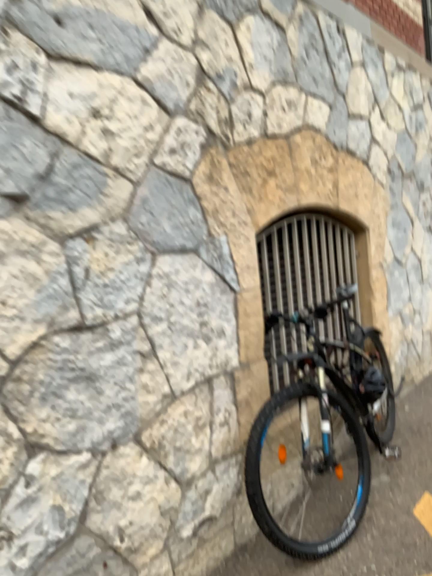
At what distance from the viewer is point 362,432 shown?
239cm

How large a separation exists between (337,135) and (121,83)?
173cm

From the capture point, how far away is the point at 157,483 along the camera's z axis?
1.81 meters

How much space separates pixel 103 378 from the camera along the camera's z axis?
1.65m

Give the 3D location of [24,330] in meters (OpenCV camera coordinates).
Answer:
(-0.56, 0.15, 1.43)

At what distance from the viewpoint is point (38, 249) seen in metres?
1.48

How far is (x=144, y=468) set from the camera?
1.76 metres

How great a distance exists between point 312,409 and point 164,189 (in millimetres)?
1290

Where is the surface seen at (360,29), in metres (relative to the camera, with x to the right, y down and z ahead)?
(1.01, -1.76, 3.37)

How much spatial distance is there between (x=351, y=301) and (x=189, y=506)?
1.72 meters

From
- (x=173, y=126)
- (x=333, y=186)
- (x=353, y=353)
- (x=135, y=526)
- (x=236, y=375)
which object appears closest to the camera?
(x=135, y=526)

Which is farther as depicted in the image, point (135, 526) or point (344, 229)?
point (344, 229)

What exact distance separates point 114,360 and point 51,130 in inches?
30.9

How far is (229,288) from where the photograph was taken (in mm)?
2172

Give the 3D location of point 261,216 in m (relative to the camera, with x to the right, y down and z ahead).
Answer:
(0.23, -0.32, 2.38)

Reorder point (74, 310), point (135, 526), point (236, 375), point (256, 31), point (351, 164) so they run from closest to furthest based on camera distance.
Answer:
point (74, 310) < point (135, 526) < point (236, 375) < point (256, 31) < point (351, 164)

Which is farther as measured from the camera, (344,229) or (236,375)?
(344,229)

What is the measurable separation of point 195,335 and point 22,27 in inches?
48.8

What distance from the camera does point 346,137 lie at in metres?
3.14

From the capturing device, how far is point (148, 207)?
183cm

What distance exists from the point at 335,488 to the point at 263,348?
888 millimetres

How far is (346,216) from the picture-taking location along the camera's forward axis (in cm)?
317

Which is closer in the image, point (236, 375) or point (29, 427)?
point (29, 427)
